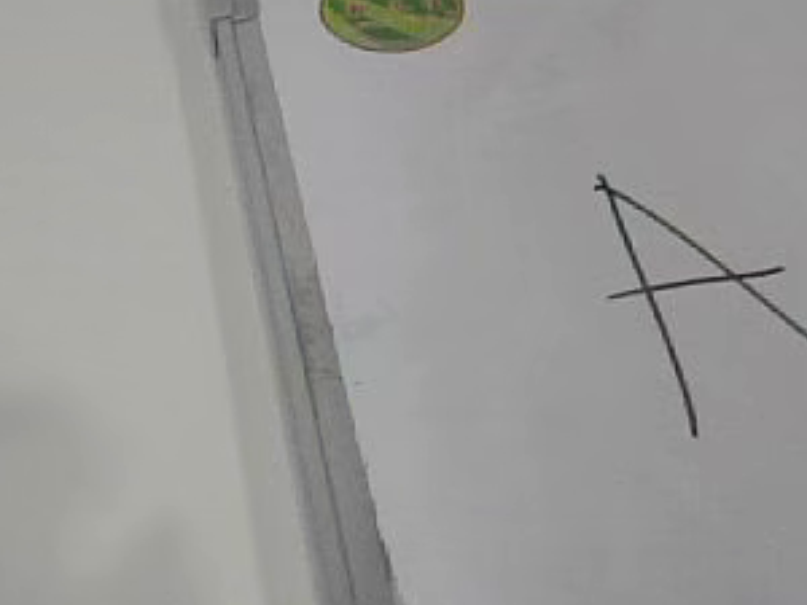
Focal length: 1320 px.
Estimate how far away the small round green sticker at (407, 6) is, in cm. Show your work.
True size ~ 5.6 cm
Edge pixels: (321, 6), (464, 6)
Size in the image = 464 - 321 = 143 px
Depth = focal length * true size / size in the image = 1320 * 5.6 / 143 = 51.7 cm
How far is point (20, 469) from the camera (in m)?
0.392
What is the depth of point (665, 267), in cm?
43.6
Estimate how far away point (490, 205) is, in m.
0.453
